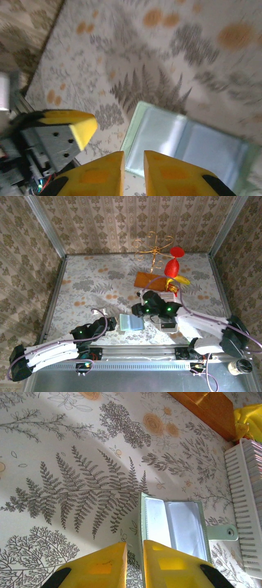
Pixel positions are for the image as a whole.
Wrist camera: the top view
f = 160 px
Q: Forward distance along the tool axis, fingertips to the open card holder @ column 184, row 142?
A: Approx. 104 mm.
